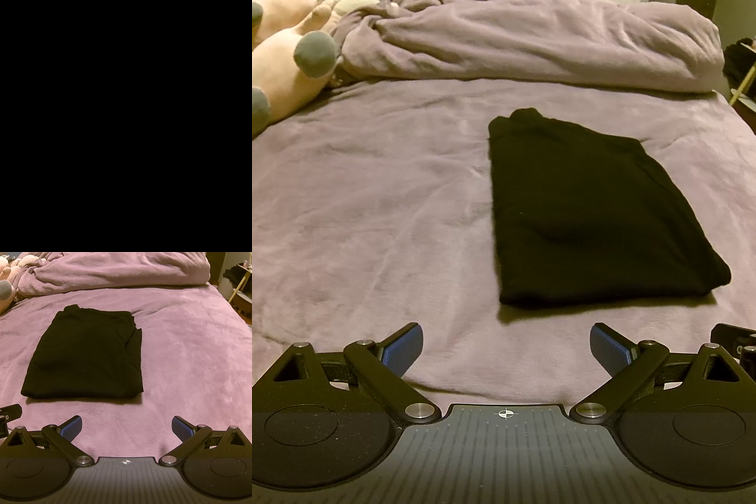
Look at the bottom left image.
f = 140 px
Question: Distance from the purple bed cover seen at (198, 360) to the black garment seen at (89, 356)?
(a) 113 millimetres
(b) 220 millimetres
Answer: b

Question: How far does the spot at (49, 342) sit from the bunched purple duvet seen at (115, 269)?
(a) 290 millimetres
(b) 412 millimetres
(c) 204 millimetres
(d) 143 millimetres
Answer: b

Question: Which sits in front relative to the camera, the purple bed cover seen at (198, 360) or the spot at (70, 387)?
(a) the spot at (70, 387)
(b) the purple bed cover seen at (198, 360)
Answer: a

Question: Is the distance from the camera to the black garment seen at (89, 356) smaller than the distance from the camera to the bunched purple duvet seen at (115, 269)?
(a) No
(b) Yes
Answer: b

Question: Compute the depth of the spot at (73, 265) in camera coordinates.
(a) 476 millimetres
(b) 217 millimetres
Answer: a

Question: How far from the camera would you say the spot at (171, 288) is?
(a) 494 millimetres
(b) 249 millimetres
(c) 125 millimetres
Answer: a

